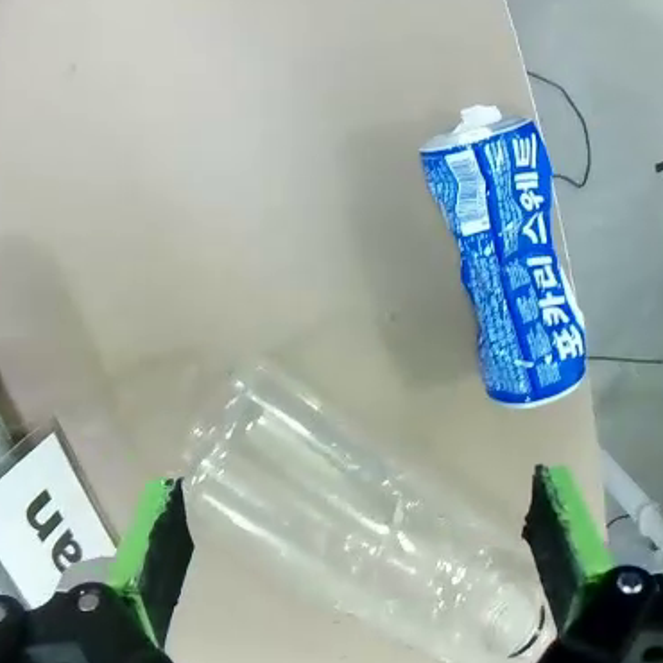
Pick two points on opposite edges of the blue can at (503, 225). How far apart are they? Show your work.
Real span ≈ 13.5 cm
Edge pixels: (471, 110), (552, 398)
Span in the image = √((552 - 471)² + (398 - 110)²) = 299 px
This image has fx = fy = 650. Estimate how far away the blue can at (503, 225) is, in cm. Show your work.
Depth = focal length · real span / span in the image = 650 · 13.5 / 299 = 29.3 cm
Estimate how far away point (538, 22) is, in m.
1.117
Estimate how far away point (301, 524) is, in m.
0.343
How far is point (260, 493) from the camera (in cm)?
33.5
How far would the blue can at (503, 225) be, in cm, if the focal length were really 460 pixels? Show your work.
Depth = focal length · real span / span in the image = 460 · 13.5 / 299 = 20.8 cm
